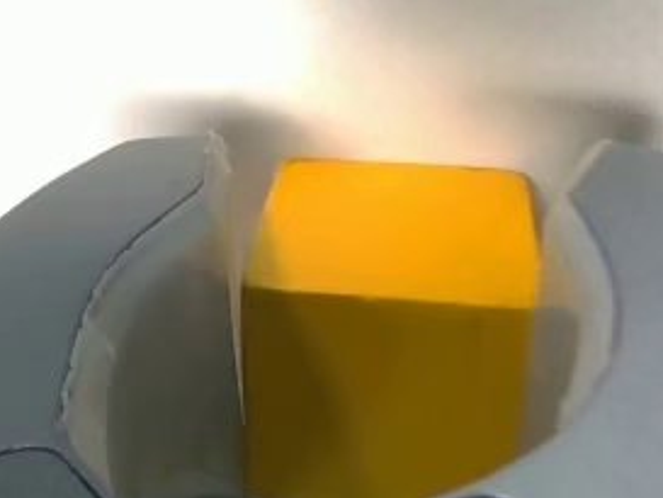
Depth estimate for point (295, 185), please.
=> About 150 millimetres.
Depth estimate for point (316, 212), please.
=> About 140 millimetres.
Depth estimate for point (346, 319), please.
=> About 121 millimetres.
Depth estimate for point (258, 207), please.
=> About 166 millimetres.
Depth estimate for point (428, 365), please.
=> About 123 millimetres.
